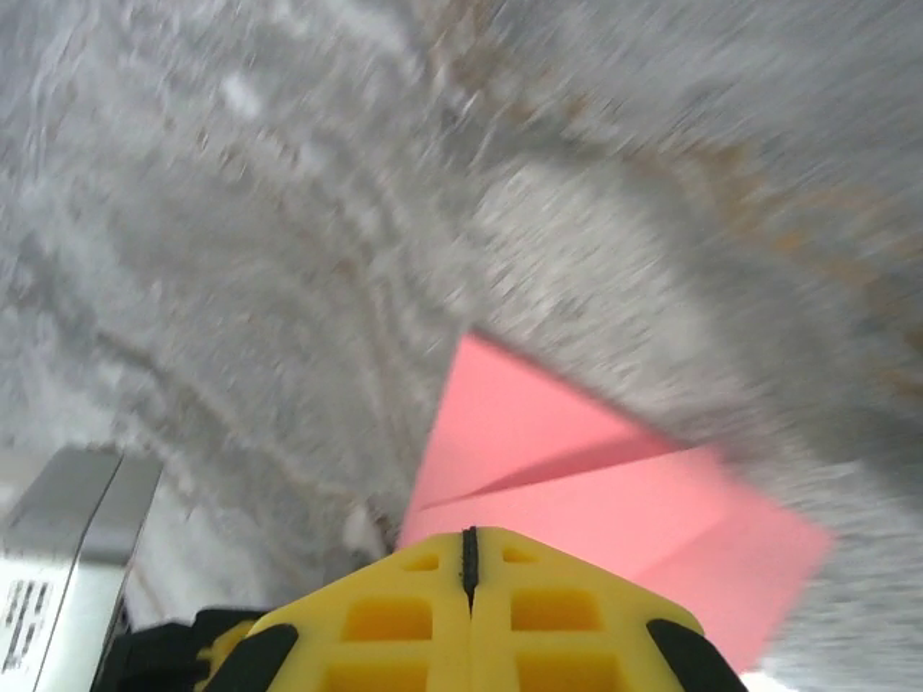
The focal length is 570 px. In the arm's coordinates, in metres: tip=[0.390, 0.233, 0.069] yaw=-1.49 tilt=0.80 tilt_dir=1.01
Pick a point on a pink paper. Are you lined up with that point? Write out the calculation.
Pink paper: at (580, 480)
Where the gripper would land, going straight down: (610, 492)
Gap right in the picture ≈ -0.008 m
Gap up in the picture ≈ 0.003 m
Picture right, in the arm's axes = (cos(yaw), sin(yaw)) = (cos(-1.49), sin(-1.49)) = (0.081, -0.997)
Picture up, in the arm's axes = (-sin(yaw), cos(yaw)) = (0.997, 0.081)
Move = gap right · picture right + gap up · picture up = -0.008 · (0.081, -0.997) + 0.003 · (0.997, 0.081) = (0.002, 0.008) m
New position = tip + move = (0.390, 0.233) + (0.002, 0.008) = (0.392, 0.241) m
Distance to move = √(0.002² + 0.008²) = 0.008 m
Lined up (within 0.02 m)? 0.008 < 0.02, so yes
